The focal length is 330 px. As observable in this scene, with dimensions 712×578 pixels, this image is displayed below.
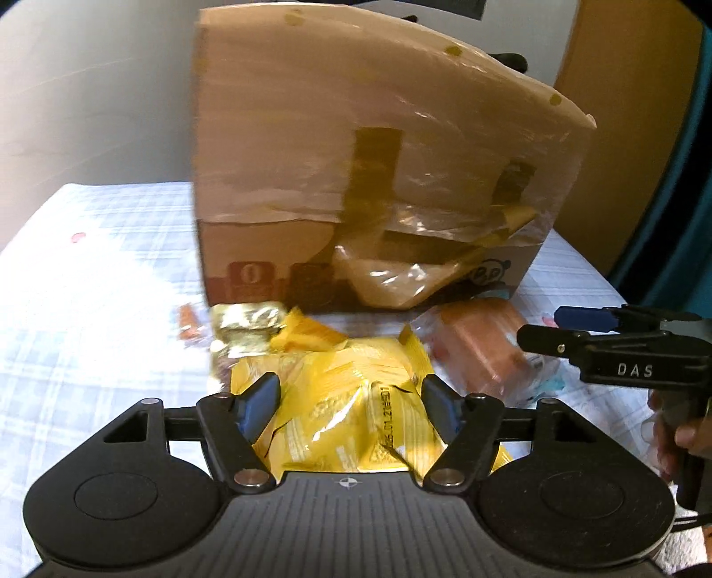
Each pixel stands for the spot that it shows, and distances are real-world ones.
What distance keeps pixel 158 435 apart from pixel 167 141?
1.288 metres

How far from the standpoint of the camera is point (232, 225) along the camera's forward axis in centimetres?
19.9

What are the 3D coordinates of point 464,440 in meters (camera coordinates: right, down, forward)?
(0.027, 0.035, 0.073)

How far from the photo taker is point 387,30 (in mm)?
131

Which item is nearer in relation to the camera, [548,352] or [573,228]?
[548,352]

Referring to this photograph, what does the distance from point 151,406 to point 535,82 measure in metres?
0.262

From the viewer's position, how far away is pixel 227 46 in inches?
4.83

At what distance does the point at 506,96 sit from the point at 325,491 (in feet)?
0.726

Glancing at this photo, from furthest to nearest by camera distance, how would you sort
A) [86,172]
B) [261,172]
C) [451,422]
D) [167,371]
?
[86,172]
[167,371]
[261,172]
[451,422]

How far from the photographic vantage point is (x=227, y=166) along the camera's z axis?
171 millimetres

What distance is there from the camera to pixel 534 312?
0.341 metres

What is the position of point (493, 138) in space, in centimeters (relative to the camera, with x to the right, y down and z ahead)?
(9.1, -10.5, 18.6)

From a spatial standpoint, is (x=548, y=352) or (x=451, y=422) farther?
(x=548, y=352)

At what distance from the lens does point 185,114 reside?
99.9 centimetres

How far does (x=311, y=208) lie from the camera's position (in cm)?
20.3

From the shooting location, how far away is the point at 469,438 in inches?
2.91
